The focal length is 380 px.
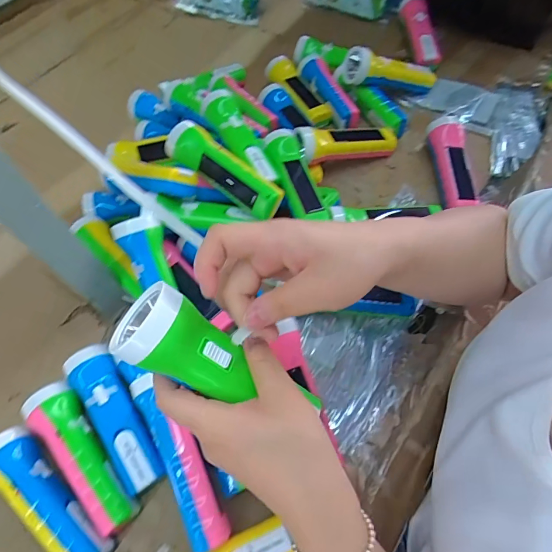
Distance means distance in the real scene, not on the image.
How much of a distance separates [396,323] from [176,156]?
0.34 metres

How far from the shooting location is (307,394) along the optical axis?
30.3cm

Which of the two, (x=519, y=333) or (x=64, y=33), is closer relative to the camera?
(x=519, y=333)

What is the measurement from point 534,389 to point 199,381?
0.21 metres

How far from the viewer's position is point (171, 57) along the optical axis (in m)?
0.93

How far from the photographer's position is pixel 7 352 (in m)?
0.49

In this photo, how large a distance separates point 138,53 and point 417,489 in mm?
1044

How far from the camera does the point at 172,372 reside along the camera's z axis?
24.5cm

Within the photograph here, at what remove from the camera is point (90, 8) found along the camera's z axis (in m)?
0.90

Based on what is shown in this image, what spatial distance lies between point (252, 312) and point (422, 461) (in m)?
0.28

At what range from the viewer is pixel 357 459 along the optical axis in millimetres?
402

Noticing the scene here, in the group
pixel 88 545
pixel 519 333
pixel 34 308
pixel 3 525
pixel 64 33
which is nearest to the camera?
pixel 519 333

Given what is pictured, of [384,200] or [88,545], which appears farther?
[384,200]

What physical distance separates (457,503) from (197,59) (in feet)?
3.27

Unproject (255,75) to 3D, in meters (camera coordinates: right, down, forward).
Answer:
(-0.046, -0.442, 0.846)

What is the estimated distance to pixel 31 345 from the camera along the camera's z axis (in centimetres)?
49.6

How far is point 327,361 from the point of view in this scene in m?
0.45

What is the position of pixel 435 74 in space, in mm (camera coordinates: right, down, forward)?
(276, -349, 663)

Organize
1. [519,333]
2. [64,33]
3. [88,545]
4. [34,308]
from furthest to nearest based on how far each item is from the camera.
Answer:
[64,33] → [34,308] → [88,545] → [519,333]

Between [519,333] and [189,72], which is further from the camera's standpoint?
[189,72]

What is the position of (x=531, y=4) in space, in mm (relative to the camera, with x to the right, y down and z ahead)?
(445, -473, 667)

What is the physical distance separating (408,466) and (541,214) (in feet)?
0.88

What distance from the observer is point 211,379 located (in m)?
0.26
